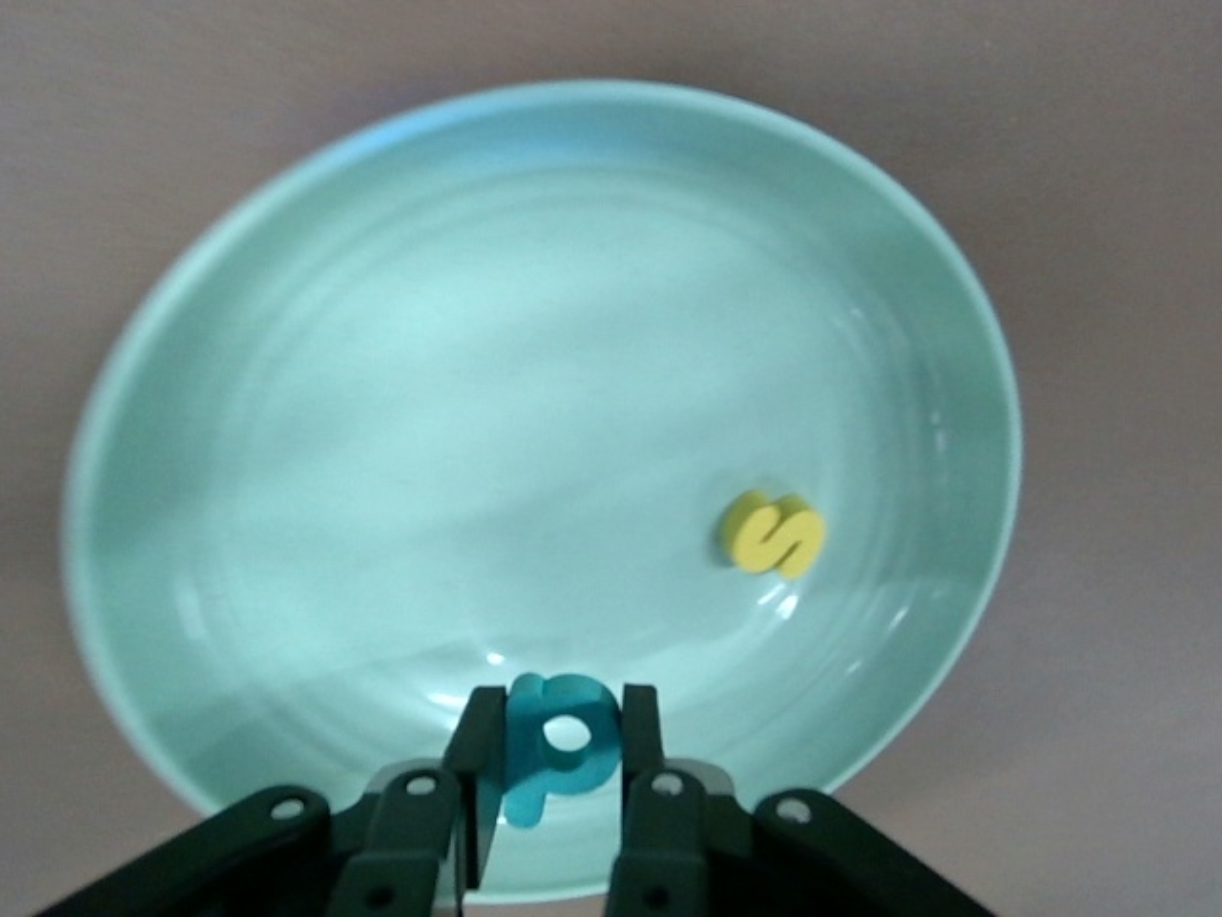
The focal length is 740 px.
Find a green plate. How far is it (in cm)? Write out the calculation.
Pixel: (342, 478)
Opposite edges: (72, 449), (1019, 442)
Span in pixels = √((1019 − 72)² + (449 − 442)²) = 947 px
Real span ≈ 18.4 cm
Distance from the camera = focal length × real span ÷ span in pixels = 740 × 18.4 ÷ 947 = 14.4 cm
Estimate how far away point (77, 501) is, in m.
0.12
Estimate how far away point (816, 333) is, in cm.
16.5
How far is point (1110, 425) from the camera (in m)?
0.20
